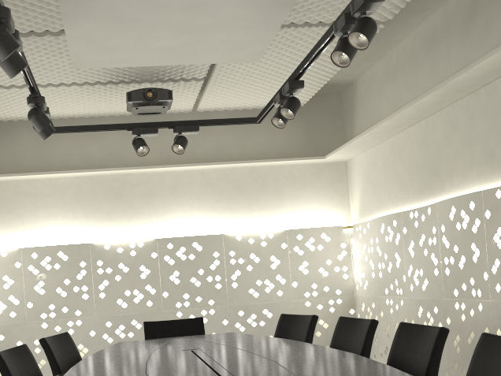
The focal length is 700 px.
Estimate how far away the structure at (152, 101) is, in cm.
507.1
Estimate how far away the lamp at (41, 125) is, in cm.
403.3
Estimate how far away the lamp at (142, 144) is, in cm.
474.0
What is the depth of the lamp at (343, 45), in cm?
298.5
